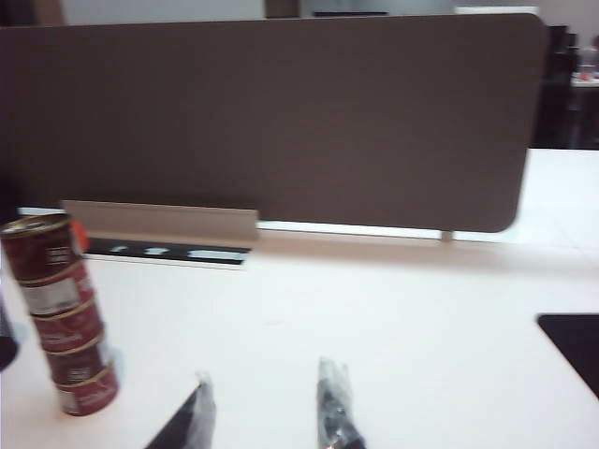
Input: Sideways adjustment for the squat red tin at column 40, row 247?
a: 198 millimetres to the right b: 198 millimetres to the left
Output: b
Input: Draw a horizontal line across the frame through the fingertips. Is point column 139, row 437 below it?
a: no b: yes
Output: b
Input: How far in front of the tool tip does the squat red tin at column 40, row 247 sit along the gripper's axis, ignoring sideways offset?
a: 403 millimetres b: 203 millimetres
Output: b
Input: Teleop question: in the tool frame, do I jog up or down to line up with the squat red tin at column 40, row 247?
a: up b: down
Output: b
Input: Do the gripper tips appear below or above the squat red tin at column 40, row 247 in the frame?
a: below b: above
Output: a
